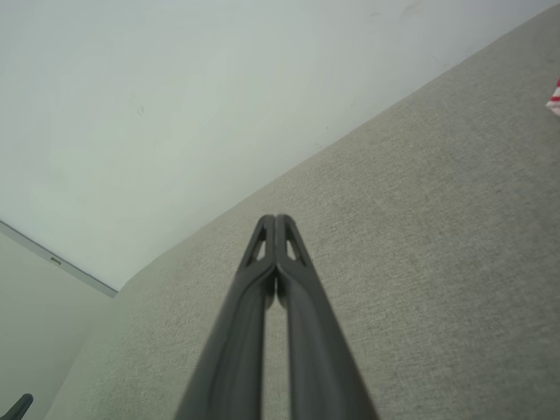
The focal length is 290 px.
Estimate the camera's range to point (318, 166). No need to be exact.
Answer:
about 433 millimetres
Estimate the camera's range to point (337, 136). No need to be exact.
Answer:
about 633 millimetres
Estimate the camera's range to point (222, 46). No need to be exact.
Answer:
about 542 millimetres
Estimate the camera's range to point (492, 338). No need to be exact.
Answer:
about 160 millimetres
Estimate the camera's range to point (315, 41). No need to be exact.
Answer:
about 524 millimetres
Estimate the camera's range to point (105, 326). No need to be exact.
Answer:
about 576 millimetres
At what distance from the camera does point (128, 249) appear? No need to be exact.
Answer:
about 935 millimetres
